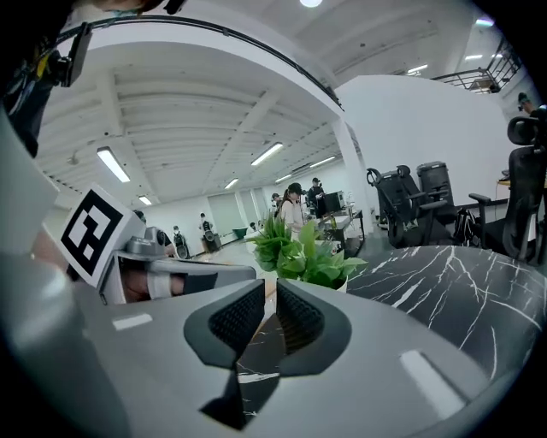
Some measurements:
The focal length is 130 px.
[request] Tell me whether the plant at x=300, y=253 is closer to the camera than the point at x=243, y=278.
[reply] no
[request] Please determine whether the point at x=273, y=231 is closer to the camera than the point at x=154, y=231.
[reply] no
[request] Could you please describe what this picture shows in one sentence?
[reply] A fisheye view over a gripper's dark jaws shows a leafy green plant by a black, white-veined marble-look surface, with office chairs and people in a large white room behind.
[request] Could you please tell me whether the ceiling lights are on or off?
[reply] They are on.
